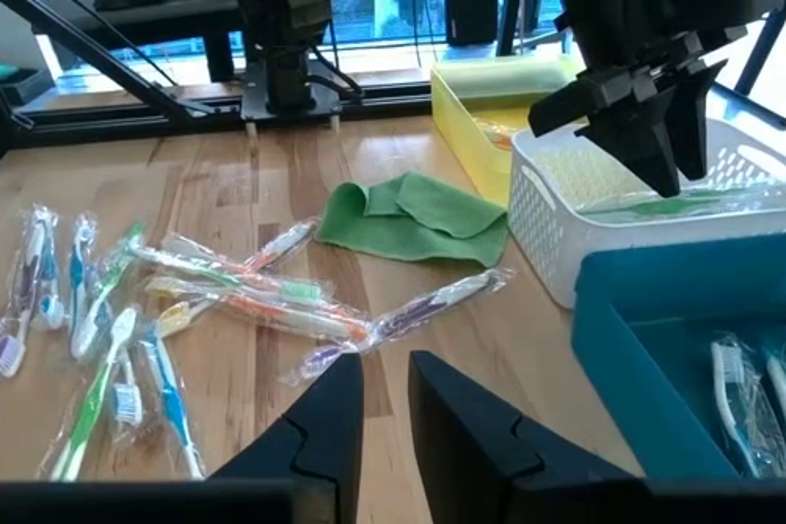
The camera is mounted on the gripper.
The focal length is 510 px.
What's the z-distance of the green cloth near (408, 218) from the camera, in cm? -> 47.5 centimeters
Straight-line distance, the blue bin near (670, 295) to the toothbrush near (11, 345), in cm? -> 47.4 centimeters
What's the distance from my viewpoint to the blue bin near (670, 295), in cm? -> 35.7 centimeters
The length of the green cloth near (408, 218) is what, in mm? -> 164 millimeters
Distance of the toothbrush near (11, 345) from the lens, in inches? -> 14.4 inches
